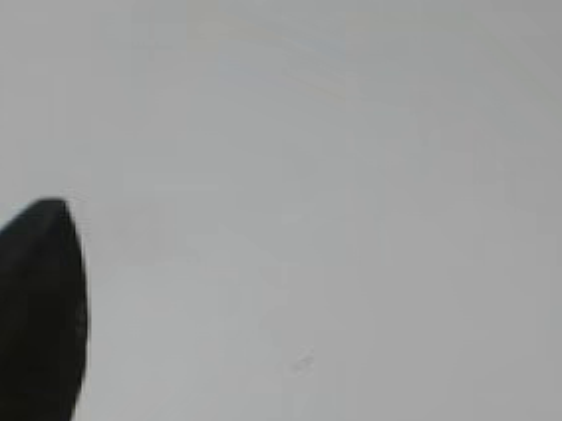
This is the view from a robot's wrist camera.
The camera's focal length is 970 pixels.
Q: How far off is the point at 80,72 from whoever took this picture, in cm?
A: roughly 39.6 cm
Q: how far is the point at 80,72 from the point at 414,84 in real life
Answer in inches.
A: roughly 5.3 in
